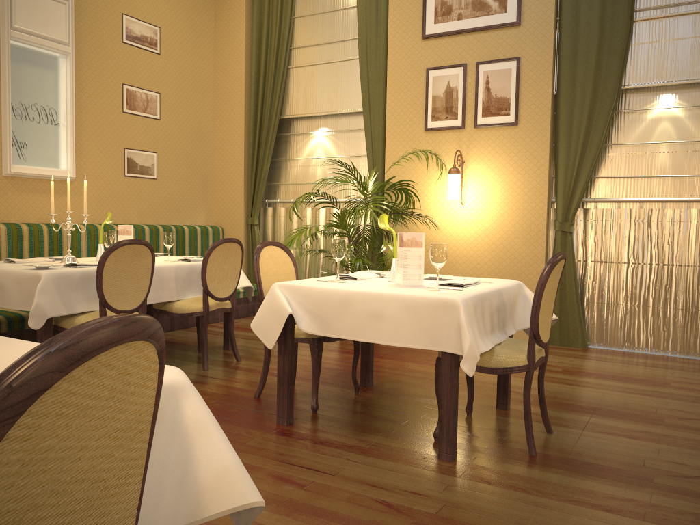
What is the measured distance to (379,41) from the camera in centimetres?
628

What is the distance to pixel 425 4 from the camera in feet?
19.6

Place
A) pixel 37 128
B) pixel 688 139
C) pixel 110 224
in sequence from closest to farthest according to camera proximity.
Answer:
pixel 688 139 < pixel 37 128 < pixel 110 224

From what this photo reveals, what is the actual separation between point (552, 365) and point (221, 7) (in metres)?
5.58

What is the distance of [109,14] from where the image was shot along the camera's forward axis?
6.04 m

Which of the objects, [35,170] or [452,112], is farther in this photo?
[452,112]

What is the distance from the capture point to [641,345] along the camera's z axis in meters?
5.31

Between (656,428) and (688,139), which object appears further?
(688,139)

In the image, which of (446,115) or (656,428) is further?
(446,115)

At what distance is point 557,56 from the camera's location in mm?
5513

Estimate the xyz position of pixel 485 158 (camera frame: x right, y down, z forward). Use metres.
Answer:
(1.29, -0.99, 5.76)

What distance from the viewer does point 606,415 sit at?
348cm

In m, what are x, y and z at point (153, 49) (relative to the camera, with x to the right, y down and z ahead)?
(-2.12, -2.30, 6.54)

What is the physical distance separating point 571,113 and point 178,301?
3718mm

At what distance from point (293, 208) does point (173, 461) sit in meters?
4.58

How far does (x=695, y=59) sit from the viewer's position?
4.98 meters

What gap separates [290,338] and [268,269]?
0.66 m

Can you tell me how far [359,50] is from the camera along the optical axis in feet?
20.9

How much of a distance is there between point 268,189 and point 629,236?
403 cm

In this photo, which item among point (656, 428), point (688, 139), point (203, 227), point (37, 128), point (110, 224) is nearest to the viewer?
point (656, 428)

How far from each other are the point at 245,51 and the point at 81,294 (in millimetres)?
4332

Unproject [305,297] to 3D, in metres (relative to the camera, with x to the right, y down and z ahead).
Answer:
(-0.22, 0.18, 3.04)

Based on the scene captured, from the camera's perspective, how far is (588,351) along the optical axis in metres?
5.29
